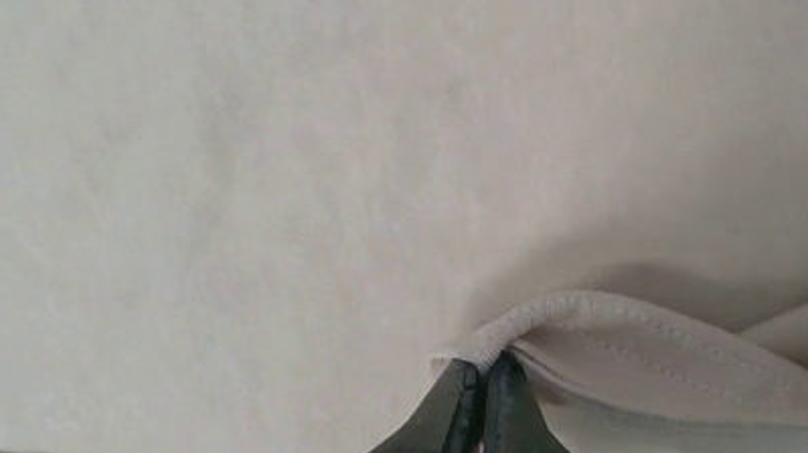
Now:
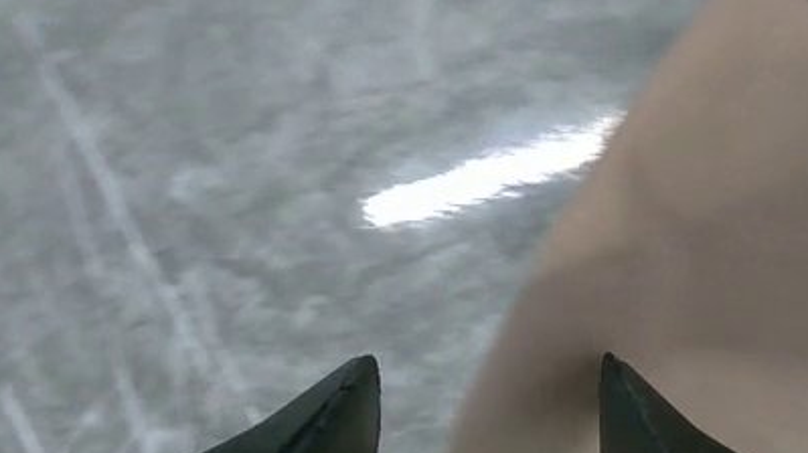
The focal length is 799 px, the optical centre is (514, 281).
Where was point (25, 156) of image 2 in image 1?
out of view
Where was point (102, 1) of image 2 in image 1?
out of view
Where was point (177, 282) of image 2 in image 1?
out of view
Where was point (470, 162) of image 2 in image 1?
out of view
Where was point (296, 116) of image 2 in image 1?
out of view
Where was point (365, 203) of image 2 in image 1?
out of view
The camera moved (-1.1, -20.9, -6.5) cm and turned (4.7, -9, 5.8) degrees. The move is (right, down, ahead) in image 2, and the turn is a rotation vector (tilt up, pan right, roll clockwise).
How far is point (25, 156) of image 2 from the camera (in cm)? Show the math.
Same point in image 1: out of view, so can't triangulate
Depth ~ 23.4 cm
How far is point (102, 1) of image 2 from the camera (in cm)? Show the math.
Same point in image 1: out of view, so can't triangulate
Depth ~ 20.5 cm
